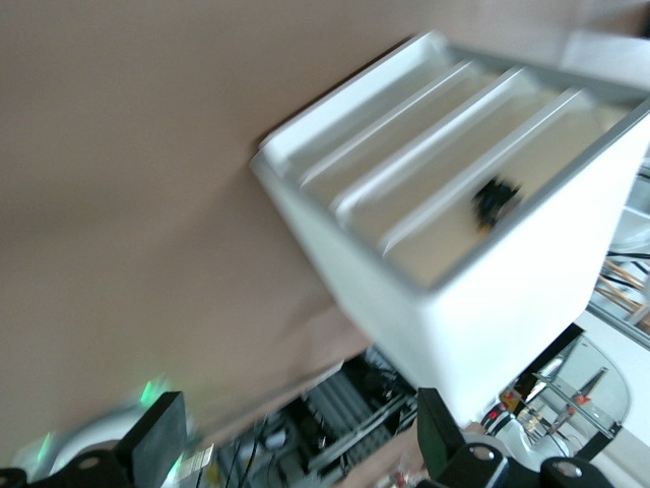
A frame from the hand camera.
| the surface at (x=574, y=299) → the surface at (x=47, y=342) length | 25.6 inches |
| nearer the camera, the surface at (x=547, y=226) or the surface at (x=224, y=309) | The surface at (x=547, y=226) |
| depth order the surface at (x=228, y=20) vs the surface at (x=47, y=342) - farther | The surface at (x=47, y=342) |
| the surface at (x=88, y=428) compared to the surface at (x=238, y=357), nearer | The surface at (x=88, y=428) |
| depth at the surface at (x=574, y=299) | 20.7 inches |
| Euclidean distance the surface at (x=228, y=20) to the surface at (x=238, y=357) | 18.8 inches |
| est. distance the surface at (x=547, y=226) to the surface at (x=88, y=428) | 23.9 inches |
